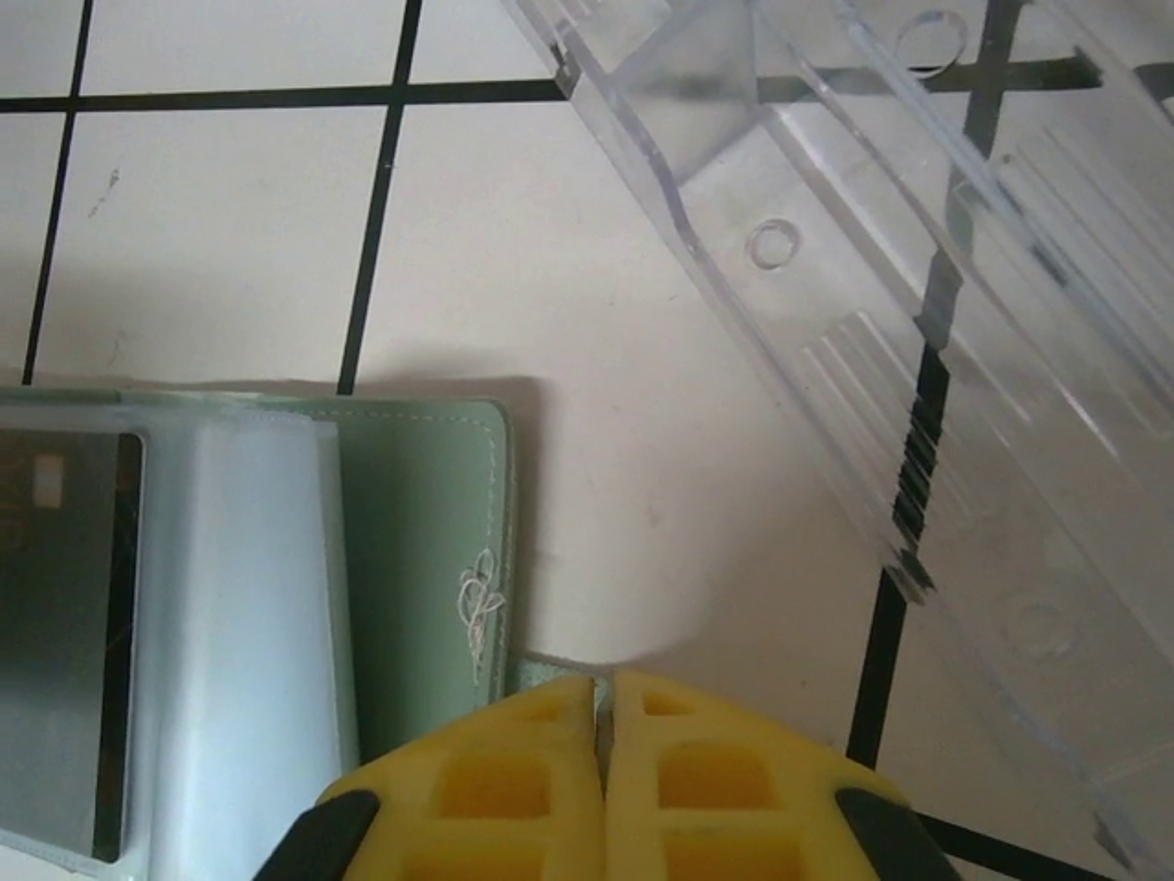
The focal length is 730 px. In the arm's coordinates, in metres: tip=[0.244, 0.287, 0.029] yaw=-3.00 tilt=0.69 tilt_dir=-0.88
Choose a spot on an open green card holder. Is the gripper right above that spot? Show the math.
Open green card holder: pixel (413, 551)
Spot straight below the gripper: (651, 686)
Offset right in the image ~ -0.042 m
Offset up in the image ~ 0.020 m
Image right, in the arm's axes = (cos(yaw), sin(yaw)) = (cos(-3.00), sin(-3.00)) = (-0.990, -0.141)
Image up, in the arm's axes = (-sin(yaw), cos(yaw)) = (0.141, -0.990)
Move = offset right * image right + offset up * image up = -0.042 * (-0.990, -0.141) + 0.020 * (0.141, -0.990) = (0.044, -0.014) m
New position = tip + move = (0.244, 0.287) + (0.044, -0.014) = (0.288, 0.273) m
Distance to move = sqrt(0.044**2 + (-0.014)**2) = 0.046 m
Lined up (within 0.02 m)? 0.046 >= 0.02, so no
